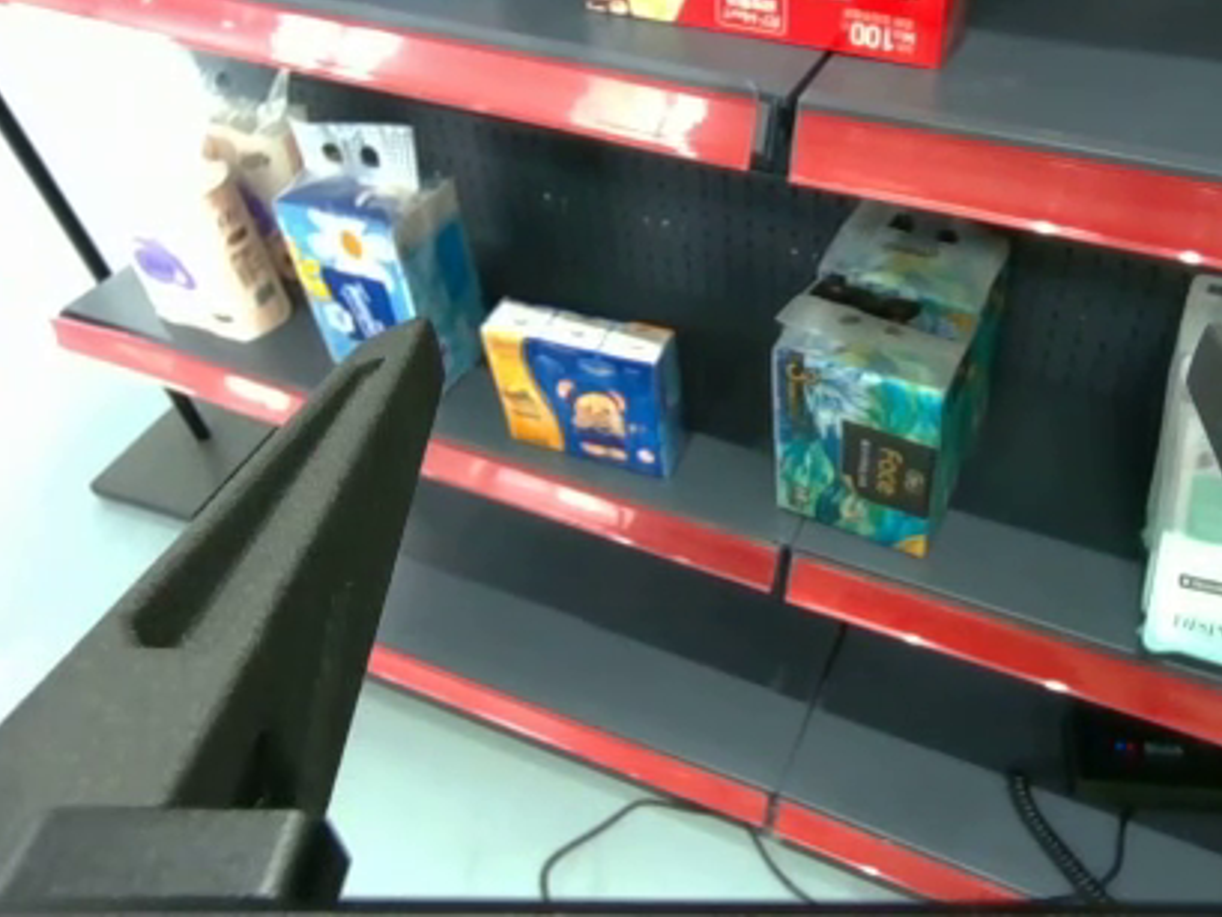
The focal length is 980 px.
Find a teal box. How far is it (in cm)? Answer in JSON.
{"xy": [380, 249], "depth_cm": 81.0}
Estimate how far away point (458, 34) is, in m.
0.590
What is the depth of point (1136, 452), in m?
0.863
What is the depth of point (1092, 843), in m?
0.982
